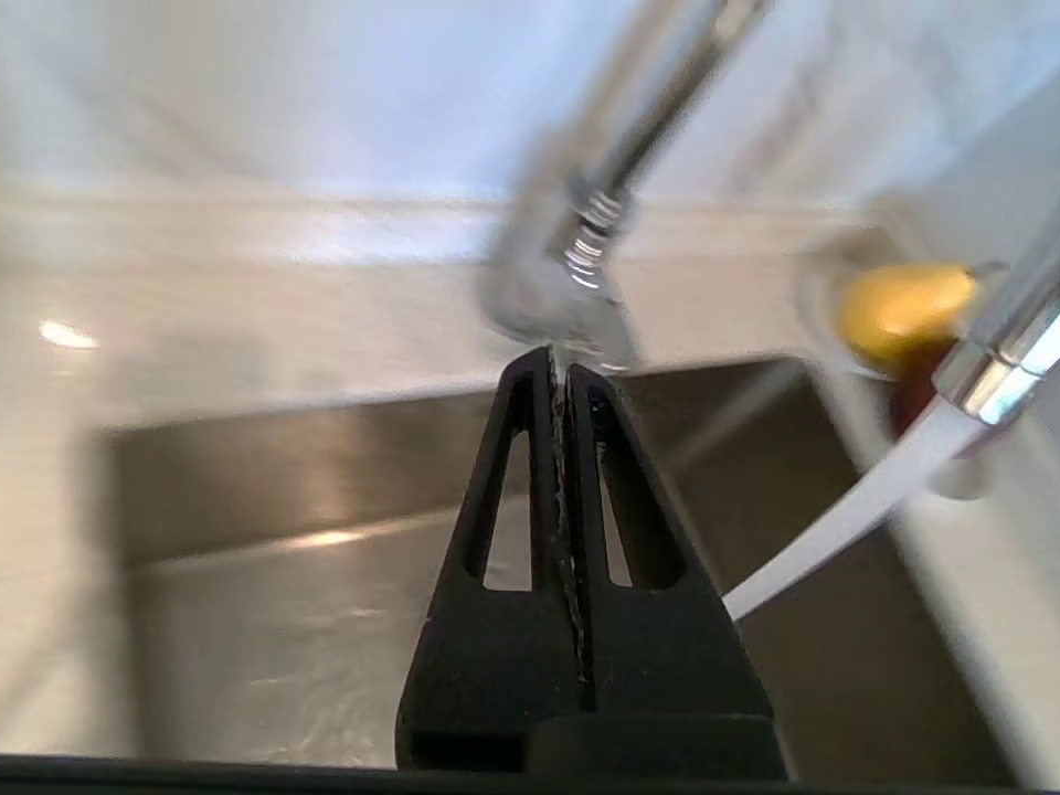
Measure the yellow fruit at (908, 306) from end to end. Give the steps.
Actual size ≈ 7.0 cm
Opposite edges: (880, 267), (932, 340)
Apparent size = √((932 − 880)² + (340 − 267)²) = 90 px
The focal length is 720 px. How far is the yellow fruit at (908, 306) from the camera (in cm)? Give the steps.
Distance = focal length × actual size ÷ apparent size = 720 × 7.0 ÷ 90 = 56.0 cm
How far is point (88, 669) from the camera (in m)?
0.288
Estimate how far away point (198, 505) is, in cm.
40.3
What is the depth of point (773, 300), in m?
0.581
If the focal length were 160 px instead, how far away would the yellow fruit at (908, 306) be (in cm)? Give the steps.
Distance = focal length × actual size ÷ apparent size = 160 × 7.0 ÷ 90 = 12.4 cm
